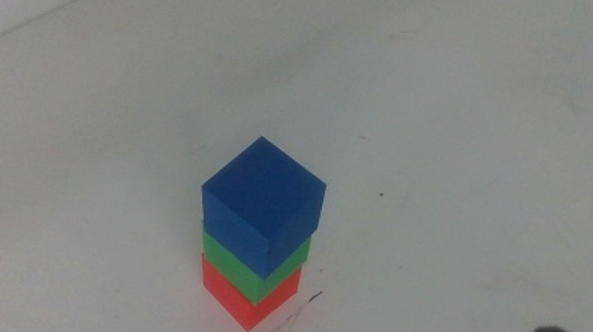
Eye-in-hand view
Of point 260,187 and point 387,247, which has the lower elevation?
point 387,247
